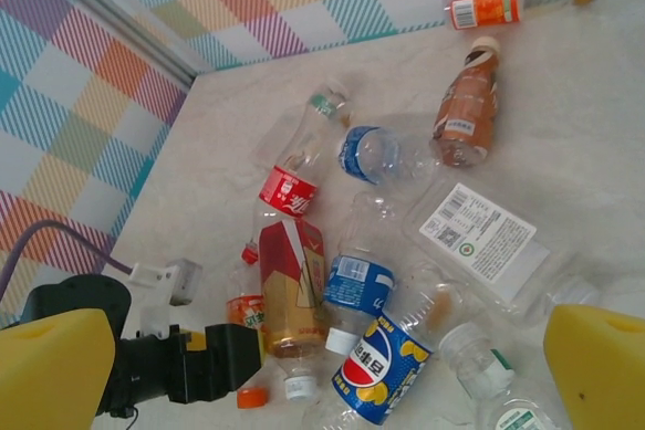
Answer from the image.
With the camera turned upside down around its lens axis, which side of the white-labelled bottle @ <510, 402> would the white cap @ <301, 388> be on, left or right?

Right.

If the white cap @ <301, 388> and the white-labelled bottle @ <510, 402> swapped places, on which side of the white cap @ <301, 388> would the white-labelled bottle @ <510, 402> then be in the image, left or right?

Left.

